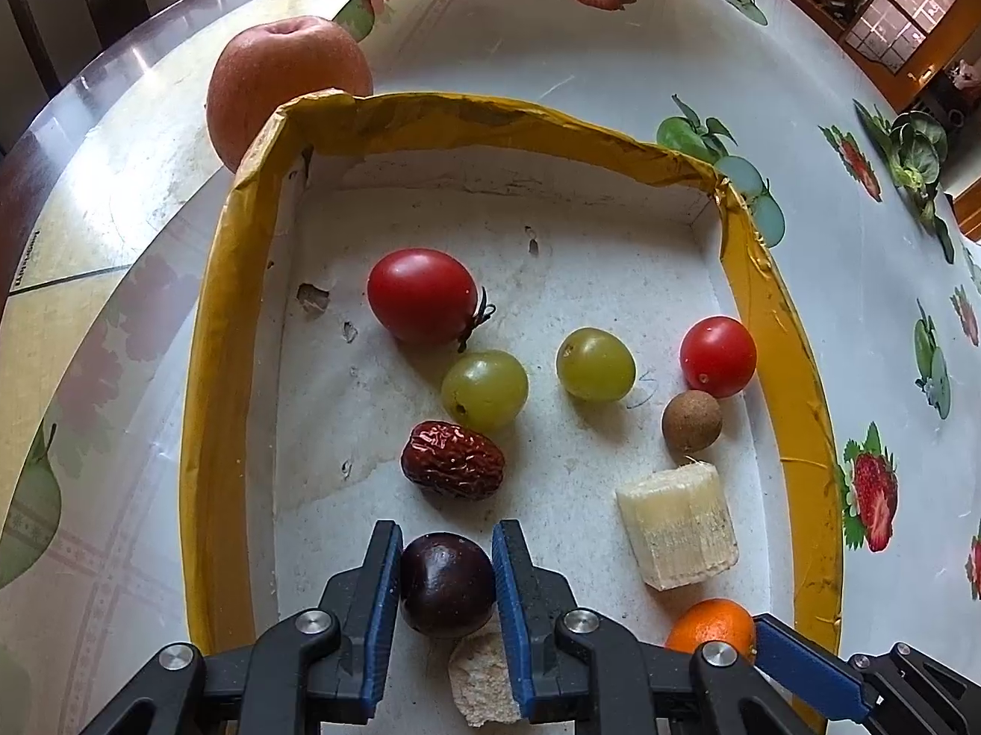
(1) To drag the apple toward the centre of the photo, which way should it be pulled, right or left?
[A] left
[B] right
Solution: [B] right
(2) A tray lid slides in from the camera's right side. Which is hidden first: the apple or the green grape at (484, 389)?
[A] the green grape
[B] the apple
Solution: [A] the green grape
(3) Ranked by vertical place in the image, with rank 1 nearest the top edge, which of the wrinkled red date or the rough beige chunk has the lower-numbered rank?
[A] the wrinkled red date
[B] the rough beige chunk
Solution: [A] the wrinkled red date
